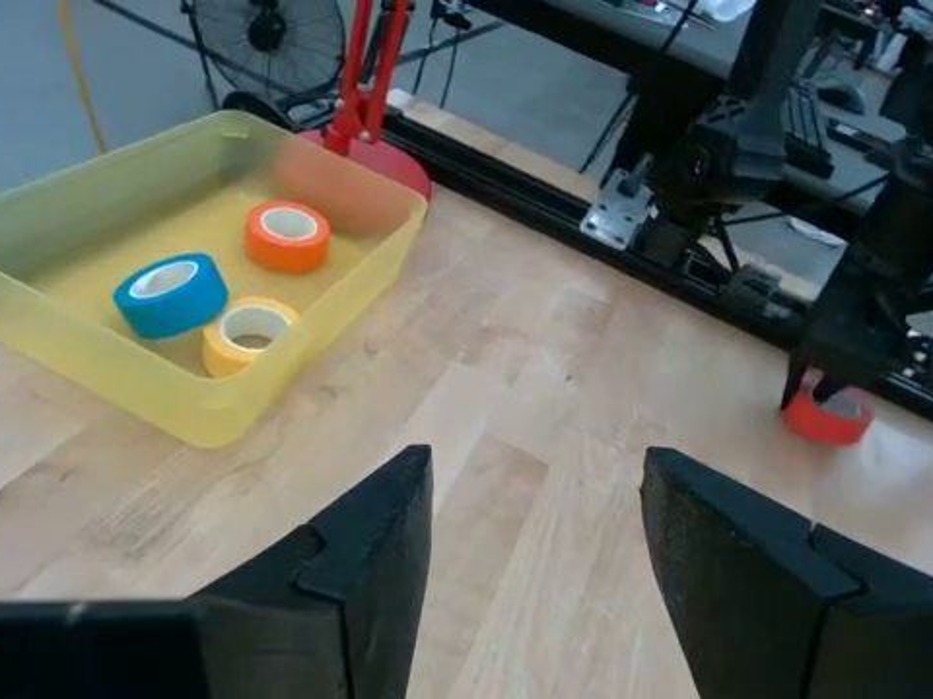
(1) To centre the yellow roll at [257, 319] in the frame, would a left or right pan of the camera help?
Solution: left
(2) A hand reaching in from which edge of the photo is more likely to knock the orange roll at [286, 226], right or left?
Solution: left
